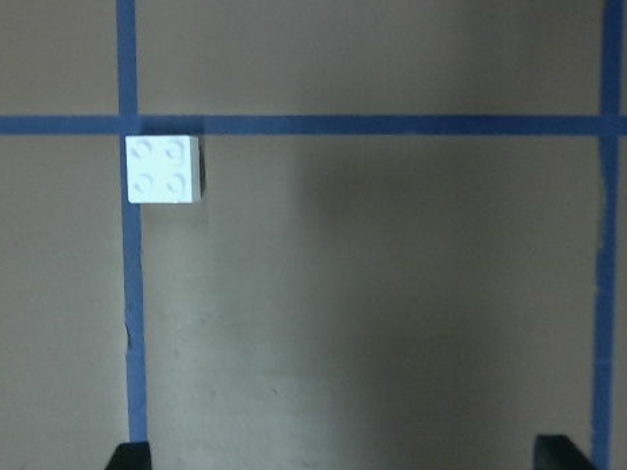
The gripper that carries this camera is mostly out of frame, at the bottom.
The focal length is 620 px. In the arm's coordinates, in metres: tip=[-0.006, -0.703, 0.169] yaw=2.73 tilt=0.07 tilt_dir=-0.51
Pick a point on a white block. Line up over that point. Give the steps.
White block: at (165, 175)
Where the gripper would land: (335, 307)
Error right in the picture: about -0.081 m
Error up in the picture: about 0.069 m
Picture right, in the arm's axes = (cos(yaw), sin(yaw)) = (cos(2.73), sin(2.73)) = (-0.916, 0.400)
Picture up, in the arm's axes = (-sin(yaw), cos(yaw)) = (-0.400, -0.916)
Move = error right * picture right + error up * picture up = -0.081 * (-0.916, 0.400) + 0.069 * (-0.400, -0.916) = (0.047, -0.096) m
New position = tip + move = (-0.006, -0.703) + (0.047, -0.096) = (0.041, -0.799) m
Length of the move = sqrt(0.047^2 + (-0.096)^2) = 0.107 m
Lined up to begin with (within 0.02 m)? 0.107 >= 0.02, so no
